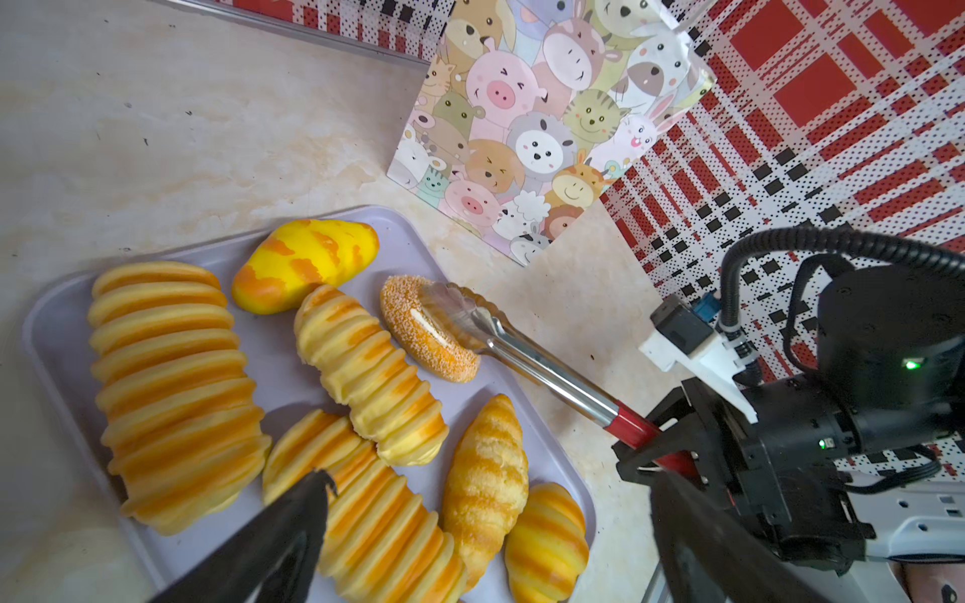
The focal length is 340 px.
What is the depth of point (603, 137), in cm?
31.9
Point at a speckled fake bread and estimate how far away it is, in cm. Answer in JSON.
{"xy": [417, 349], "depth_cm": 28.7}
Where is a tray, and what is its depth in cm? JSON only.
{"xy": [277, 366], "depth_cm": 25.0}
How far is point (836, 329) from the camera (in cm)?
20.0
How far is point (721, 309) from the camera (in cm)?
23.1
